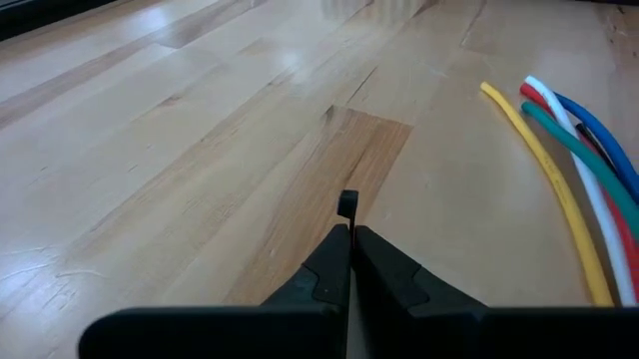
Q1. Out of point x=596, y=32 and point x=531, y=101, which is closer in?
A1. Point x=531, y=101

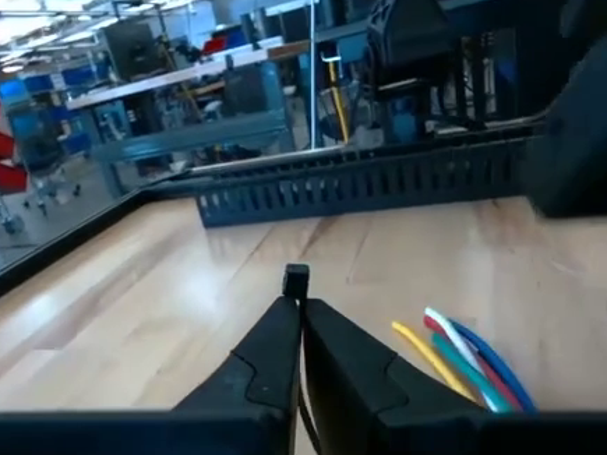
Q2. Out of point x=525, y=353 and point x=512, y=253, which is closer in?
A2. Point x=525, y=353

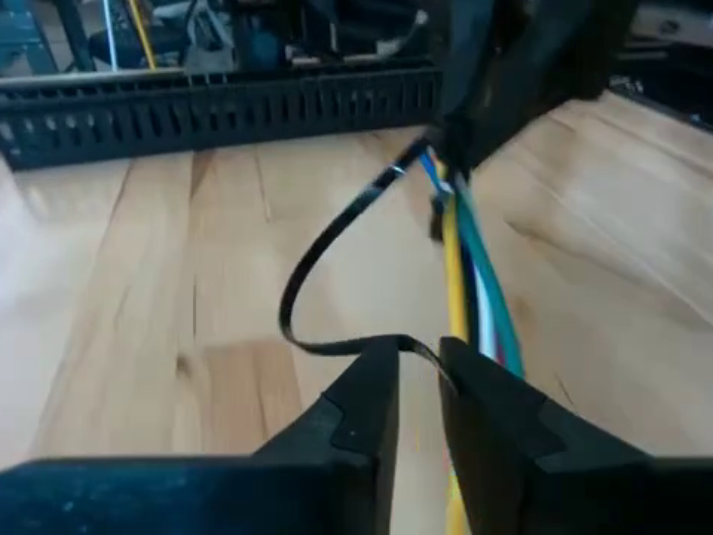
Q3. Out of point x=434, y=373 and point x=183, y=468, which is closer in?
A3. Point x=183, y=468

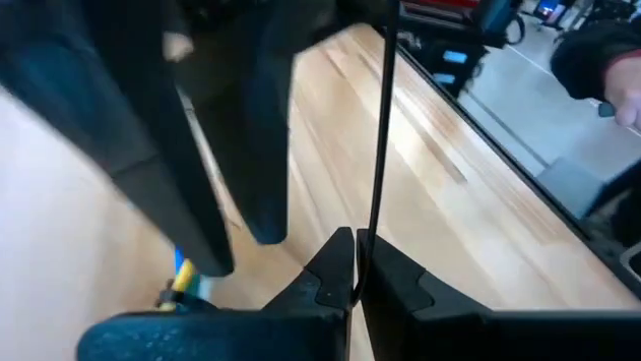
Q4. Out of point x=269, y=173 and point x=326, y=163, which is closer in?
A4. Point x=269, y=173

